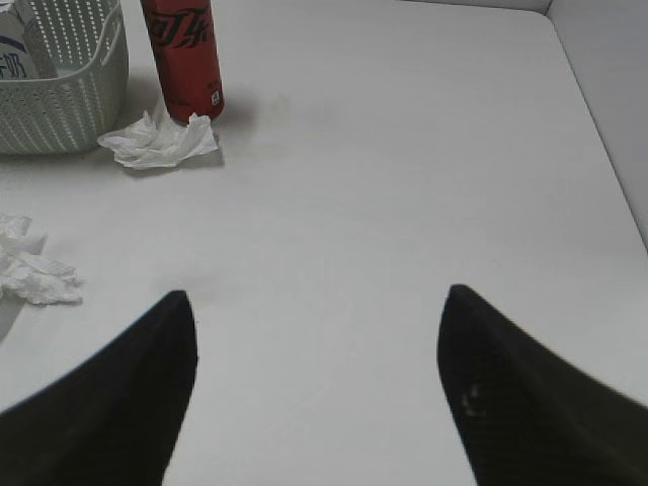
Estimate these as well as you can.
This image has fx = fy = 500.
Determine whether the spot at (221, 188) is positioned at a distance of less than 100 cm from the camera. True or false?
true
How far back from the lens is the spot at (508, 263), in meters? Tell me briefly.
From where the picture was taken, the spot at (508, 263) is about 0.402 m away.
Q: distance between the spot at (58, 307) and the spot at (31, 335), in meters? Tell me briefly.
The distance separating the spot at (58, 307) and the spot at (31, 335) is roughly 0.024 m.
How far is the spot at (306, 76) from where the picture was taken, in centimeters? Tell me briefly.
In this image, the depth of the spot at (306, 76) is roughly 53.4 cm.
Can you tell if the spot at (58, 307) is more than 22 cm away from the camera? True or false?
true
